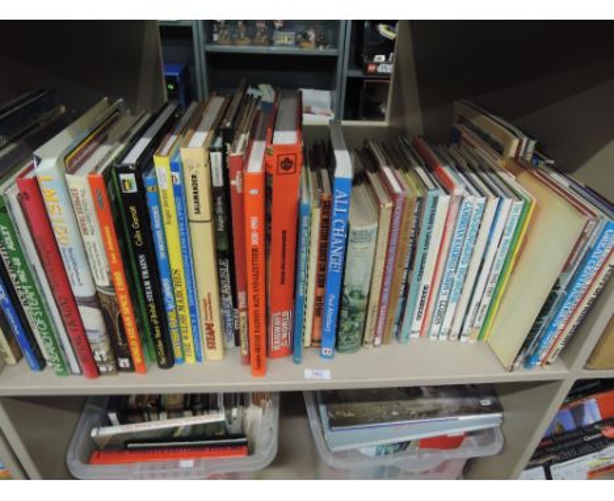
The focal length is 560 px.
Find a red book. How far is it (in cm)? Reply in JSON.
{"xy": [282, 218], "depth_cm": 70.2}
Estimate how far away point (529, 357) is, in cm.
83.2
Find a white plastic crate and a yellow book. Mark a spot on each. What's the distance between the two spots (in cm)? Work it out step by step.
White plastic crate: pixel (171, 467), depth ≈ 100.2 cm
Yellow book: pixel (205, 224), depth ≈ 71.2 cm
Gap in the image plane ≈ 43.4 cm
Depth gap = 100.2 - 71.2 = 29.0 cm
Distance = sqrt(gap in the image plane^2 + depth gap^2) = sqrt(43.4^2 + 29.0^2) = 52.2 cm
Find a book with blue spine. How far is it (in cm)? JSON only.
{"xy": [336, 236], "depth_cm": 72.9}
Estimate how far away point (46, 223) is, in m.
0.68
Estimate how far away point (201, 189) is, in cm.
68.4
